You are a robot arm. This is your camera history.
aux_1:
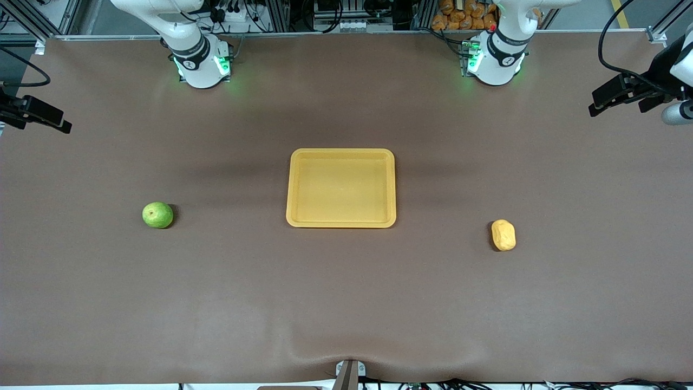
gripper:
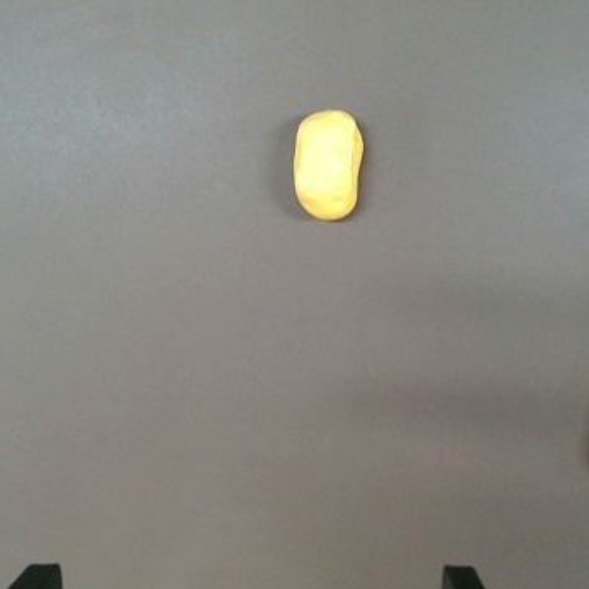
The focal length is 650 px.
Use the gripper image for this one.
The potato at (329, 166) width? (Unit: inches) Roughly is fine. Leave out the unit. 2
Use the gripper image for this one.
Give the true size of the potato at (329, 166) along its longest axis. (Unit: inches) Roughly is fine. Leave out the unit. 4
